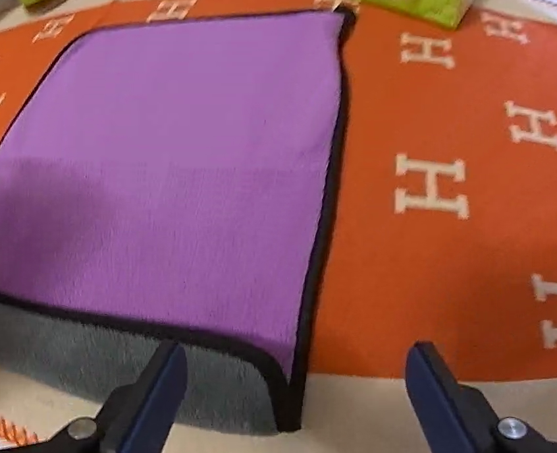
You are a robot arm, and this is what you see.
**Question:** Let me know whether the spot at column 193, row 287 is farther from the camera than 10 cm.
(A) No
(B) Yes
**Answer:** B

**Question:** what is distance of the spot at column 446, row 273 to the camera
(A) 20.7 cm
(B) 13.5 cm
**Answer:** A

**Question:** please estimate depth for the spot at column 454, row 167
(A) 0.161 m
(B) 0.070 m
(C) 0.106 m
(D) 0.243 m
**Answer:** D

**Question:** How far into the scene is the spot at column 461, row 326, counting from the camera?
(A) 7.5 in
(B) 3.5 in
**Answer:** A

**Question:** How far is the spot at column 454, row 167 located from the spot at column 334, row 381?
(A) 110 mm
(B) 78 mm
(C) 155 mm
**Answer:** C

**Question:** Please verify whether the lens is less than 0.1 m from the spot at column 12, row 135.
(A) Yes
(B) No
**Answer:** B

